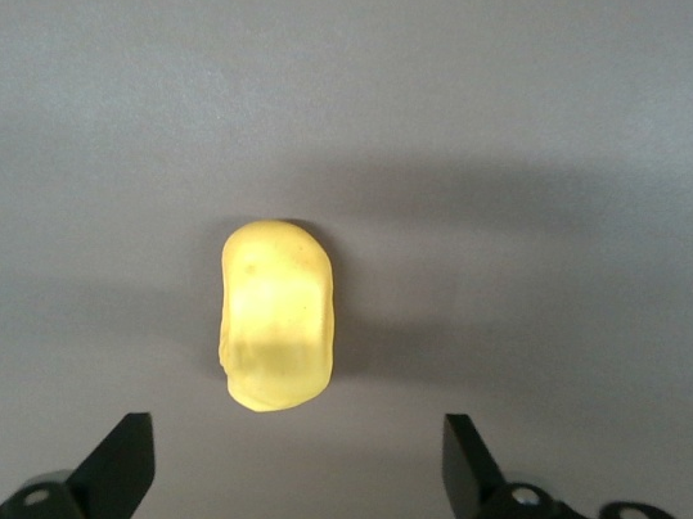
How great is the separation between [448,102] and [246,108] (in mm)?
94

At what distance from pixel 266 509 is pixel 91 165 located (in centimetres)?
20.3

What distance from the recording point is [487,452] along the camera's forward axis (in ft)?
0.415

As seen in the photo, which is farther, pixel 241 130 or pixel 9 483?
pixel 9 483

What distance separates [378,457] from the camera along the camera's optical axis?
0.267 m

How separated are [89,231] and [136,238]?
2.4cm

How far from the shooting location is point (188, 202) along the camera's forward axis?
0.239 m

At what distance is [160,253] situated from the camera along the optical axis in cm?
24.4

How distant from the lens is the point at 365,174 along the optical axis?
0.778ft

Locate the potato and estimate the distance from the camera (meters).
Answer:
[277, 315], 0.207 meters

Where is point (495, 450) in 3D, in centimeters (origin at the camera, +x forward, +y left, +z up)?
(26.5, -7.9, -10.1)

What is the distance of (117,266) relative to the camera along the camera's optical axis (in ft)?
0.804

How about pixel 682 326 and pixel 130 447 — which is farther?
pixel 682 326

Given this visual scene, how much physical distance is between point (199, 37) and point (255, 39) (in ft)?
0.083

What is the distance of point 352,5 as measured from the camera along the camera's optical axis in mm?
221

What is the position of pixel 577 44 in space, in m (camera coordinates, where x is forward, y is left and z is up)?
(0.225, -0.104, 0.097)

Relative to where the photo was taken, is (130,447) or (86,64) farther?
(86,64)

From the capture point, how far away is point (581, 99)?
23.0cm
